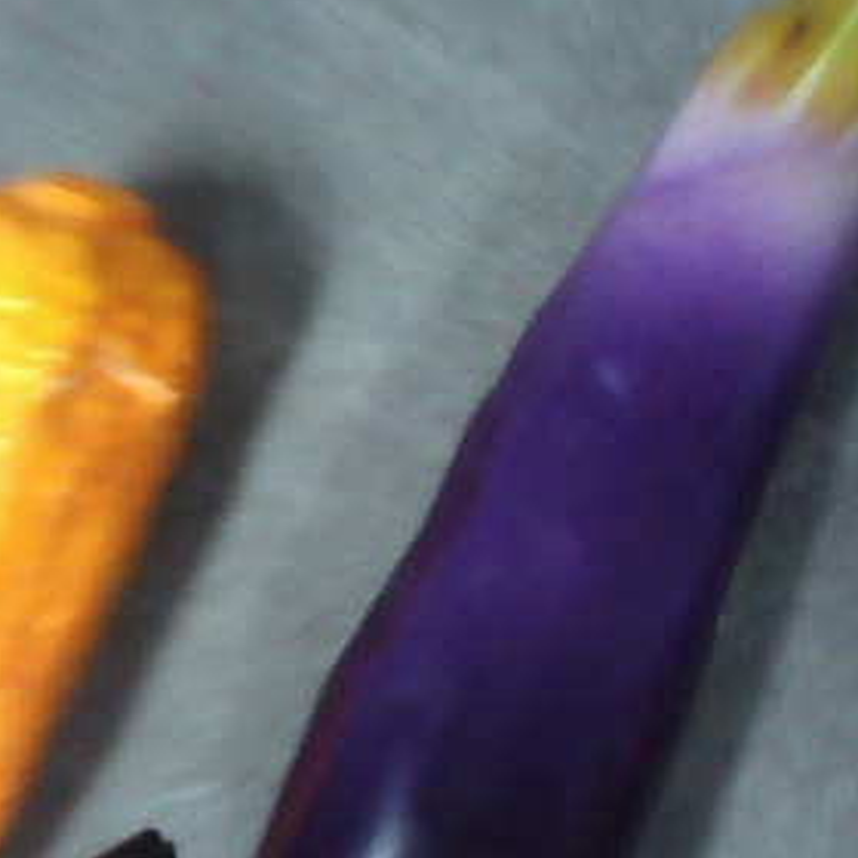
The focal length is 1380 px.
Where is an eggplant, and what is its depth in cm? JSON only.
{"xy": [499, 708], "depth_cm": 17.2}
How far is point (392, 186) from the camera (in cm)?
22.8
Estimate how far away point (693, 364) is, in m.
0.181
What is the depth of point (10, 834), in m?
0.246
